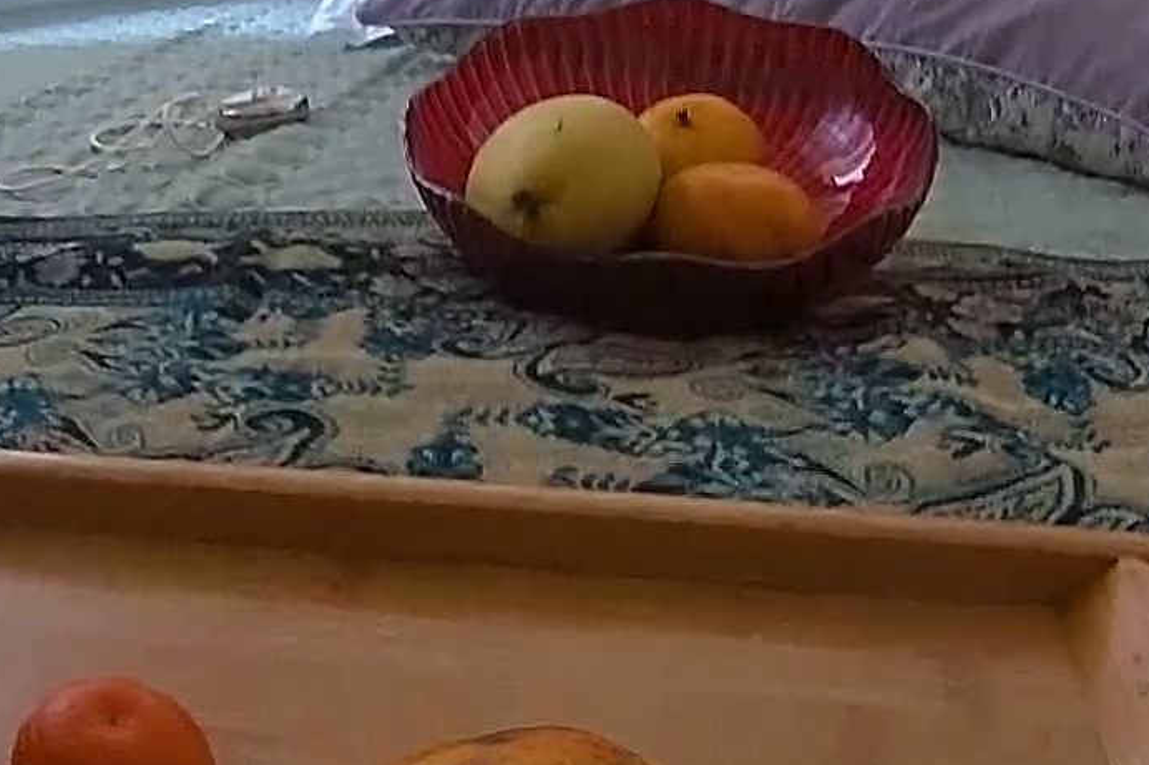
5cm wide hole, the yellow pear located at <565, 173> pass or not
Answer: no
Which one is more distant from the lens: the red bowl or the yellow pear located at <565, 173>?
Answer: the red bowl
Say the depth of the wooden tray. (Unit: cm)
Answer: around 24.9cm
